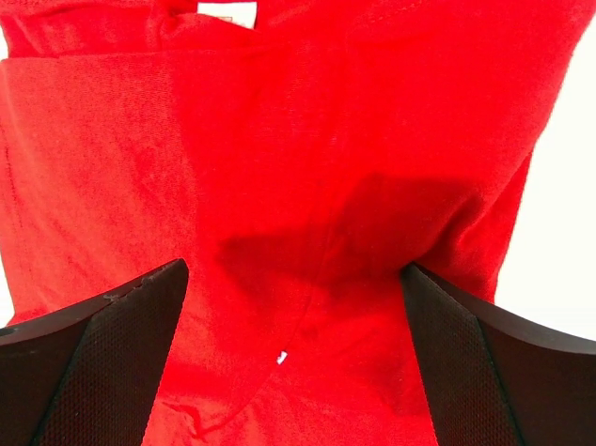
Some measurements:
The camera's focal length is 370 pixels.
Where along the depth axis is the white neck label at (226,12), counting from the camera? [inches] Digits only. 5.4
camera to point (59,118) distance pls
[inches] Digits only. 6.7
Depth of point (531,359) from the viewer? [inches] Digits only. 2.4
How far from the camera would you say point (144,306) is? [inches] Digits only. 4.4
